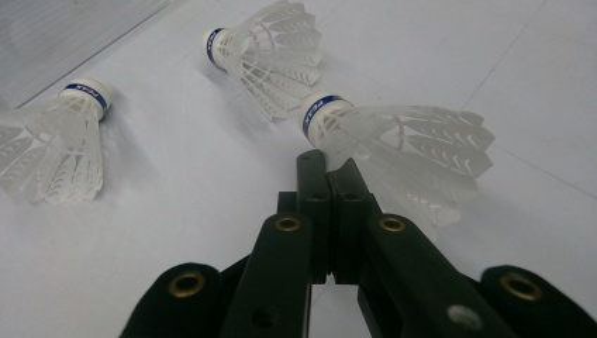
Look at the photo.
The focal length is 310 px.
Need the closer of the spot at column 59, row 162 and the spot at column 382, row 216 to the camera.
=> spot at column 382, row 216
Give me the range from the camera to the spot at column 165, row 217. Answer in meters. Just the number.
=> 0.170
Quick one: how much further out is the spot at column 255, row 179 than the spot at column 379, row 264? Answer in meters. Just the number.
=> 0.110
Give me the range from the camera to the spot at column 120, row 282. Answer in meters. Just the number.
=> 0.156
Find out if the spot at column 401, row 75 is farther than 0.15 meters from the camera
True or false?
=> true
